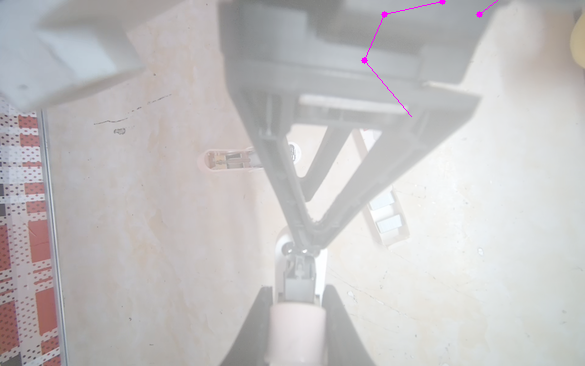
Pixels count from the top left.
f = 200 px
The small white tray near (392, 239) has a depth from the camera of 23 cm.
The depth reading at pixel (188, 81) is 29 cm.
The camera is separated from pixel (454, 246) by 22 cm.
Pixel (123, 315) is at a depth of 31 cm.
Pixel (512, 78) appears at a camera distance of 21 cm.
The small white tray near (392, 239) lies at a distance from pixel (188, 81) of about 32 cm.
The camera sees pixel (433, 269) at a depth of 23 cm.
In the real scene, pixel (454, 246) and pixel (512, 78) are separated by 17 cm, point to point.
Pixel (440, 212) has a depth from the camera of 22 cm.
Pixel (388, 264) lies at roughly 23 cm from the camera.
